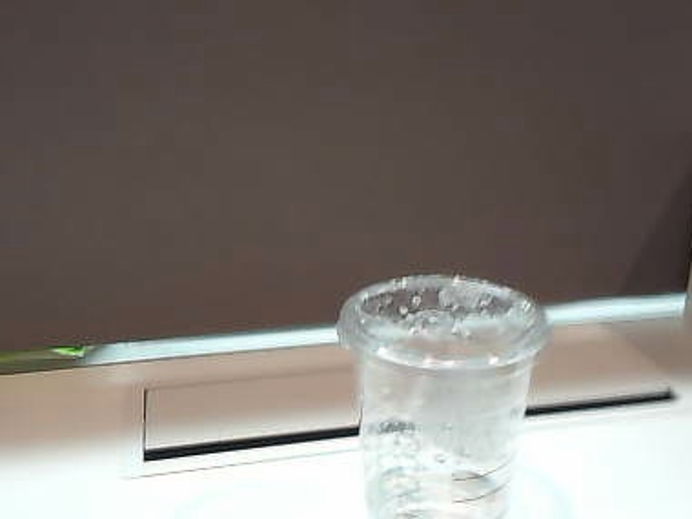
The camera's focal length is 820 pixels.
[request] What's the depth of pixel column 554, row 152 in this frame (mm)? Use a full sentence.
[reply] The distance from the camera to pixel column 554, row 152 is 633mm.
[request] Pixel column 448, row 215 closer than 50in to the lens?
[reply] Yes.
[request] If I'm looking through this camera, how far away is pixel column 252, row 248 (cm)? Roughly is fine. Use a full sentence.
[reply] The estimated depth of pixel column 252, row 248 from the camera is 62cm.
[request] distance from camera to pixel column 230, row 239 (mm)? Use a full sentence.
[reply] Pixel column 230, row 239 appears at a camera distance of 610mm.
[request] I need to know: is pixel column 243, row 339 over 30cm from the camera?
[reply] Yes.
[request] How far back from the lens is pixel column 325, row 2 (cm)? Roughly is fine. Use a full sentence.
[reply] Pixel column 325, row 2 sits 55cm from the camera.
